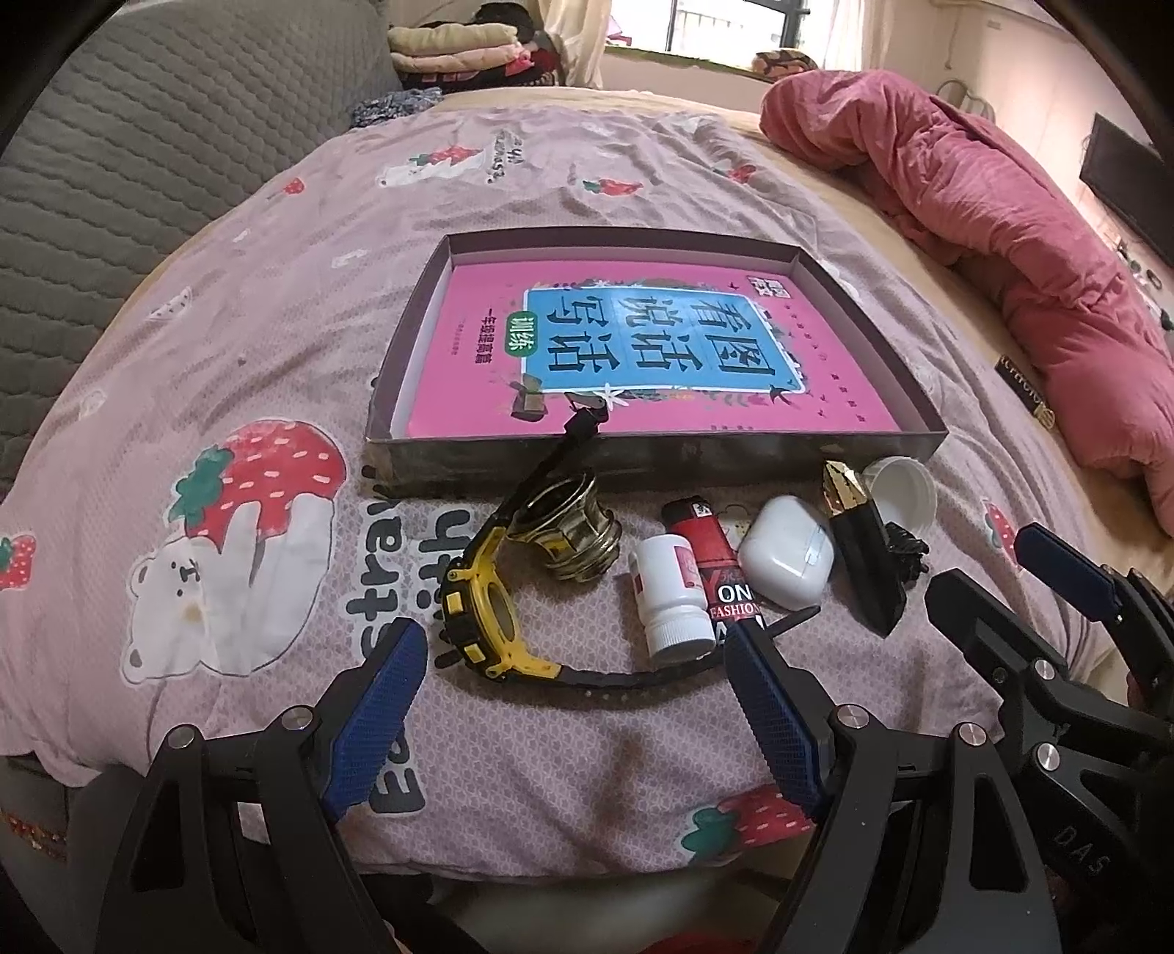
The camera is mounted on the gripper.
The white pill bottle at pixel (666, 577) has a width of 3 cm.
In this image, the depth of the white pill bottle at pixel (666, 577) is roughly 17 cm.
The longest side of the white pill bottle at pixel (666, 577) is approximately 5 cm.
